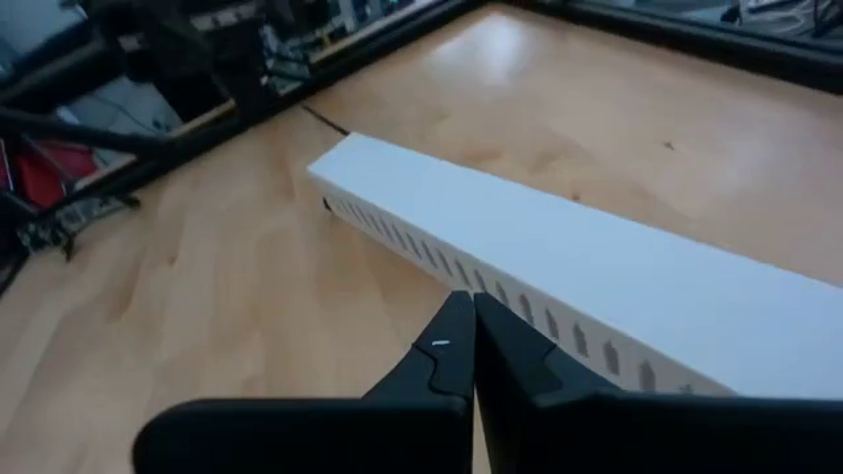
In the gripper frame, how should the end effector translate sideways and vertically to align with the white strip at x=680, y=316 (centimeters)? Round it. right 8cm / down 2cm
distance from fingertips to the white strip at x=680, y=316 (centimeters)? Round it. 9cm
